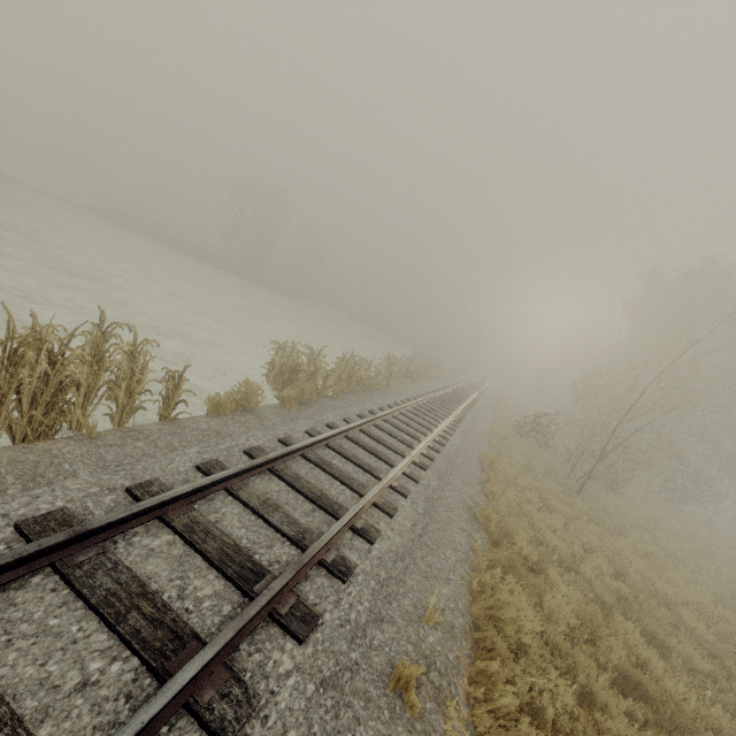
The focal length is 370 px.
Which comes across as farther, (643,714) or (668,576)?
(668,576)

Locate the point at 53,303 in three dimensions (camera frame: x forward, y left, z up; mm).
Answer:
(10602, 9061, 1872)

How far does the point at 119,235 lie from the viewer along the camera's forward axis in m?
30.2

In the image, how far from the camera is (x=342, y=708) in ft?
10.3

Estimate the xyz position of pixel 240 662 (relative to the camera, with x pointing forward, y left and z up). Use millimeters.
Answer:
(2965, 1024, -2377)

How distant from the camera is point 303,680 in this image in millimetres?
3068

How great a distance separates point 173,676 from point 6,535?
1.93m

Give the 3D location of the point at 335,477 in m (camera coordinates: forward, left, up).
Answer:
(6.50, 0.58, -1.94)

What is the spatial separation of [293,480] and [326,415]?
3878mm

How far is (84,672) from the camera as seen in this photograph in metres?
2.46

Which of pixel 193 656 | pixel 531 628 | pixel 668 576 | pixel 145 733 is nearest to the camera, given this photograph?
pixel 145 733

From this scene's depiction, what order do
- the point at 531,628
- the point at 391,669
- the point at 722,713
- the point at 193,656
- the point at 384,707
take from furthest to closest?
the point at 722,713 > the point at 531,628 > the point at 391,669 > the point at 384,707 > the point at 193,656

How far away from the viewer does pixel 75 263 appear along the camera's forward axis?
15.6m

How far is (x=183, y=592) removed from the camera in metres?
3.29

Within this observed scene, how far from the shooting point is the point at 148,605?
9.83ft

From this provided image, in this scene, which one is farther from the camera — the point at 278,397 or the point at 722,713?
the point at 278,397

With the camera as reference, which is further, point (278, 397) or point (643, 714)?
point (278, 397)

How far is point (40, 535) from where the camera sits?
313cm

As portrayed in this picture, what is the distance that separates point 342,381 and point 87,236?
21.1m
